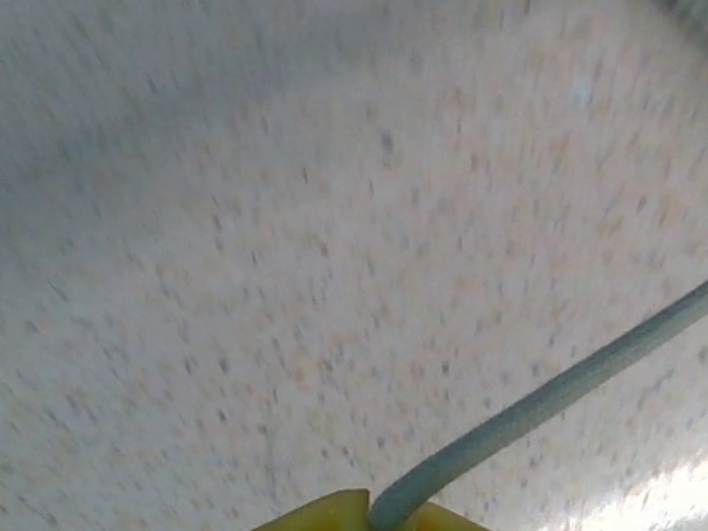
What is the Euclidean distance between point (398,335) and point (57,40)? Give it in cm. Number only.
15.7
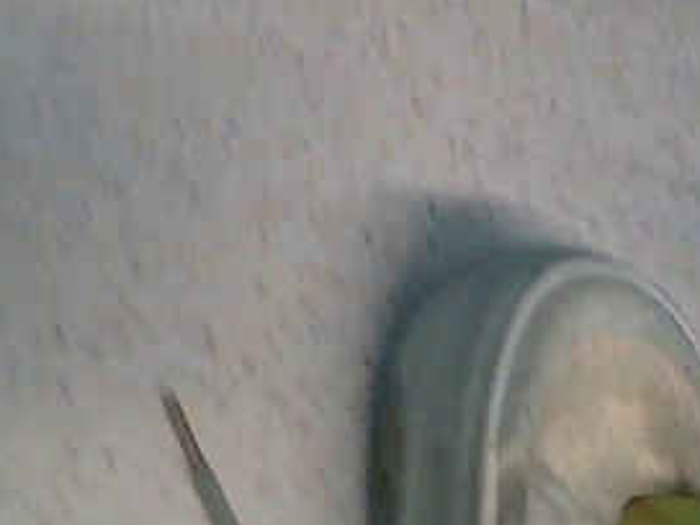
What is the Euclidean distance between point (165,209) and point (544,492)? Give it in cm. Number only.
12.1
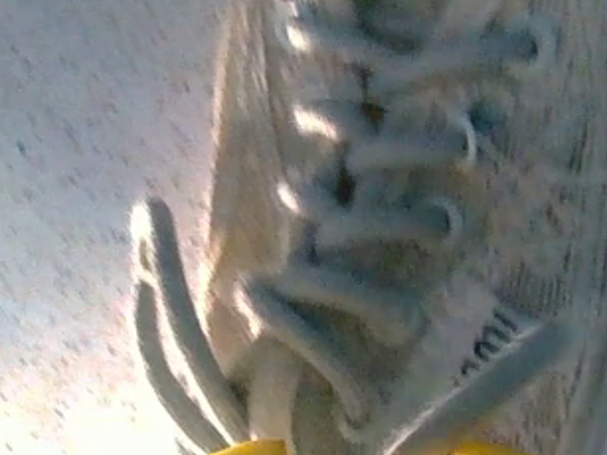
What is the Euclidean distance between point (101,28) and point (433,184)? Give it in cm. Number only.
15.4
